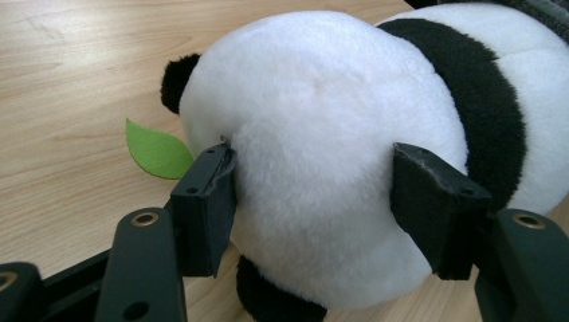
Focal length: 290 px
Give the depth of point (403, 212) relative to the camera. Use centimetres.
8.4 centimetres

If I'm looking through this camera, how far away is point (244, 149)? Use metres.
0.095 metres

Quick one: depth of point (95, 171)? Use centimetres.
15.8 centimetres

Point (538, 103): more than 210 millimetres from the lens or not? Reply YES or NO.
NO

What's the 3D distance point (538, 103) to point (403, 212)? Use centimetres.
8.0 centimetres

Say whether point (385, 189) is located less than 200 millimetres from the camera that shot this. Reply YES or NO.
YES

